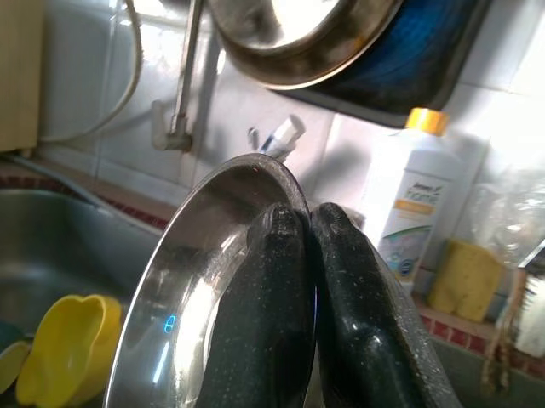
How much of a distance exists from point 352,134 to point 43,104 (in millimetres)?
553

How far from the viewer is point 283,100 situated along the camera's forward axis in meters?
0.489

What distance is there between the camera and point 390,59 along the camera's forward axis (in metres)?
0.390

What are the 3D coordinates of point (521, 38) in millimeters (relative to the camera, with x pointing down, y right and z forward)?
(-193, 298, 403)

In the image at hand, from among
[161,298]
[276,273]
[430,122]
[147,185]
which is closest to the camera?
[276,273]

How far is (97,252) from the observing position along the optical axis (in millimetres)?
509

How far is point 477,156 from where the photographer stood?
43.2 centimetres

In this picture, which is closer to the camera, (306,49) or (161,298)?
(161,298)

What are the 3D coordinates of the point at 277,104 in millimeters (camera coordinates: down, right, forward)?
(-138, 8, 493)

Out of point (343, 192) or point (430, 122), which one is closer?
point (430, 122)

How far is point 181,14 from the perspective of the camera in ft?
1.678

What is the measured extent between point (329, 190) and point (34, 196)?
0.444 metres

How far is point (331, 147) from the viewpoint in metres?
0.480

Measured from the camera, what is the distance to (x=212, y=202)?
0.625 feet

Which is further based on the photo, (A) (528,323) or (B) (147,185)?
(B) (147,185)

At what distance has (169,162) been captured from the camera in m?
0.560

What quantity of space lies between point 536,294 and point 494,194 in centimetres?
12.2

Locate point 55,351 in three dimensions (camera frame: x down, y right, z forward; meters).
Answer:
(0.168, -0.239, 0.375)

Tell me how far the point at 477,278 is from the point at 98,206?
527 millimetres

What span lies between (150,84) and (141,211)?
0.679ft

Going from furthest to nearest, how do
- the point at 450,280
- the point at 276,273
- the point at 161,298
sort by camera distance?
the point at 450,280 > the point at 161,298 > the point at 276,273

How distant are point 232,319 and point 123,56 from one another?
0.607 meters

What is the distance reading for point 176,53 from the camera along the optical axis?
525 millimetres
